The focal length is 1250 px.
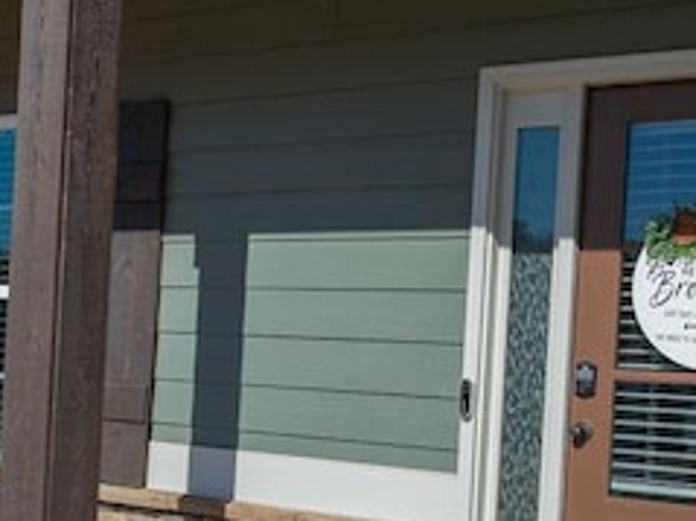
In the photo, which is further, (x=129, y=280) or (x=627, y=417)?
(x=129, y=280)

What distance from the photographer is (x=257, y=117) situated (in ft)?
14.1

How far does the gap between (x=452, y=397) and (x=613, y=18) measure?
46.9 inches

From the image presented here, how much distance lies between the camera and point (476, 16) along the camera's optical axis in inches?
152

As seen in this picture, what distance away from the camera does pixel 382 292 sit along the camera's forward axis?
397cm

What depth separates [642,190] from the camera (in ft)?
11.7

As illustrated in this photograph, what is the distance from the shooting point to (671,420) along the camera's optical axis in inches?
135

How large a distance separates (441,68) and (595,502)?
4.59 ft

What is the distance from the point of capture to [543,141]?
3755mm

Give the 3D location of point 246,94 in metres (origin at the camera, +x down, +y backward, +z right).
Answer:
(-0.56, -4.33, -0.35)

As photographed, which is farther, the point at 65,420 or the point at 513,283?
the point at 513,283

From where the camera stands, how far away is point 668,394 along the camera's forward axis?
346cm

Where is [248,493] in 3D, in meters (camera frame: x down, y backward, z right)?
(0.79, -4.16, -0.33)

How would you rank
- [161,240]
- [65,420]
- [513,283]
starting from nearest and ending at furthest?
[65,420] < [513,283] < [161,240]

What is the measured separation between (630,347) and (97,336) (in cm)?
148

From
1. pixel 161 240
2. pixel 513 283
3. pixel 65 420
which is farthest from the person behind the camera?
pixel 161 240

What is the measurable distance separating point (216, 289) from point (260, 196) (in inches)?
14.2

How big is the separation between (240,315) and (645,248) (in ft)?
4.72

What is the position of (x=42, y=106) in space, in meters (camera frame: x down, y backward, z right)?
(-0.39, -3.23, -0.77)

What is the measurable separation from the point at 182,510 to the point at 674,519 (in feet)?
5.61

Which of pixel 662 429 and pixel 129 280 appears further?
pixel 129 280

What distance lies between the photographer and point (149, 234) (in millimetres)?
4478

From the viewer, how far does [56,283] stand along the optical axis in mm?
3176
